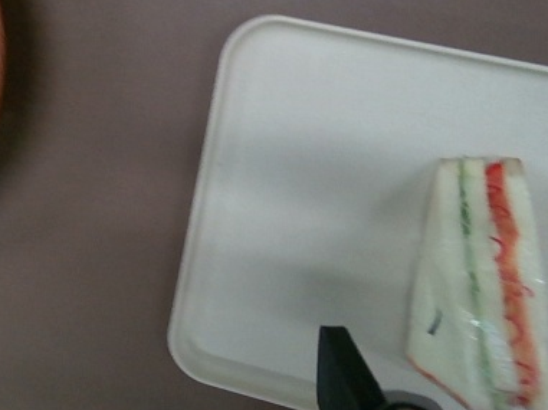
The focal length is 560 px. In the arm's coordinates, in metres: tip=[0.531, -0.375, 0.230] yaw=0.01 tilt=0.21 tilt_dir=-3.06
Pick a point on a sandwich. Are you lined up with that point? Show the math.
Sandwich: pixel (483, 284)
Going straight down, the gripper lands at: (248, 171)
Gap right in the picture: about 0.138 m
Gap up in the picture: about -0.047 m
Picture right, in the arm's axes = (cos(yaw), sin(yaw)) = (cos(0.01), sin(0.01)) = (1.000, 0.010)
Picture up, in the arm's axes = (-sin(yaw), cos(yaw)) = (-0.010, 1.000)
Move = gap right * picture right + gap up * picture up = 0.138 * (1.000, 0.010) + (-0.047) * (-0.010, 1.000) = (0.138, -0.046) m
Goal = tip + move = (0.531, -0.375) + (0.138, -0.046) = (0.669, -0.421) m
Length of the move = sqrt(0.138^2 + (-0.046)^2) = 0.145 m
Lined up (within 0.02 m)? 0.145 >= 0.02, so no
